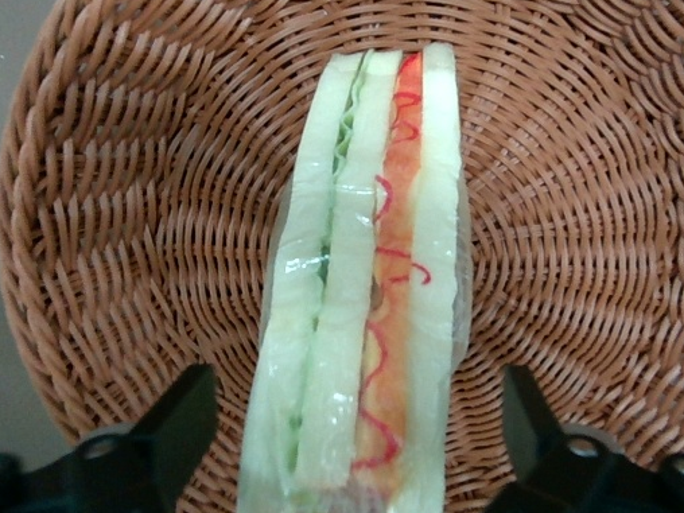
Seen from the gripper's frame, the fingertips reach the basket seen at 640,150 by moving 108 mm to the right, 68 mm up and 57 mm forward.
To aim directly at the sandwich seen at 372,284, the end effector must shift, in its own camera frame, up.
For the fingers to line up with the sandwich seen at 372,284, the hand should shift 4 mm to the right.
The camera is separated from the sandwich seen at 372,284 by 136 mm.
